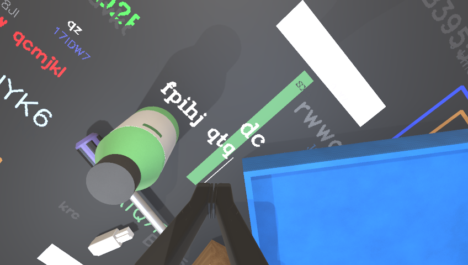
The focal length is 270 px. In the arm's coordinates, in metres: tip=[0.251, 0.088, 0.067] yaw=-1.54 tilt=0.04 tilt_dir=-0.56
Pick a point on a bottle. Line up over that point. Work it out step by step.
Bottle: pixel (132, 155)
Spot straight below the gripper: (220, 129)
Gap right in the image ≈ -0.056 m
Gap up in the image ≈ 0.010 m, after correcting for the viewing angle (in raw pixels, the point is below the landing spot)
Image right, in the arm's axes = (cos(yaw), sin(yaw)) = (cos(-1.54), sin(-1.54)) = (0.031, -1.000)
Image up, in the arm's axes = (-sin(yaw), cos(yaw)) = (1.000, 0.031)
Move = gap right × image right + gap up × image up = -0.056 × (0.031, -1.000) + 0.010 × (1.000, 0.031) = (0.008, 0.056) m
New position = tip + move = (0.251, 0.088) + (0.008, 0.056) = (0.259, 0.144) m
Length of the move = √(0.008² + 0.056²) = 0.057 m
Lined up before moving (within 0.02 m)? 0.057 ≥ 0.02, so no
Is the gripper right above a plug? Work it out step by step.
Plug: pixel (110, 240)
Spot straight below the gripper: (220, 129)
Gap right in the image ≈ -0.118 m
Gap up in the image ≈ -0.124 m
Image right, in the arm's axes = (cos(yaw), sin(yaw)) = (cos(-1.54), sin(-1.54)) = (0.031, -1.000)
Image up, in the arm's axes = (-sin(yaw), cos(yaw)) = (1.000, 0.031)
Move = gap right × image right + gap up × image up = -0.118 × (0.031, -1.000) + (-0.124) × (1.000, 0.031) = (-0.128, 0.114) m
New position = tip + move = (0.251, 0.088) + (-0.128, 0.114) = (0.123, 0.202) m
Length of the move = √((-0.128)² + 0.114²) = 0.171 m
Lined up (within 0.02 m)? 0.171 ≥ 0.02, so no
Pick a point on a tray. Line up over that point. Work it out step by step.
Tray: pixel (363, 202)
Spot straight below the gripper: (220, 129)
Gap right in the image ≈ 0.157 m
Gap up in the image ≈ -0.081 m
Image right, in the arm's axes = (cos(yaw), sin(yaw)) = (cos(-1.54), sin(-1.54)) = (0.031, -1.000)
Image up, in the arm's axes = (-sin(yaw), cos(yaw)) = (1.000, 0.031)
Move = gap right × image right + gap up × image up = 0.157 × (0.031, -1.000) + (-0.081) × (1.000, 0.031) = (-0.076, -0.160) m
New position = tip + move = (0.251, 0.088) + (-0.076, -0.160) = (0.175, -0.072) m
Length of the move = √((-0.076)² + (-0.160)²) = 0.177 m
Lined up before moving (within 0.02 m)? 0.177 ≥ 0.02, so no
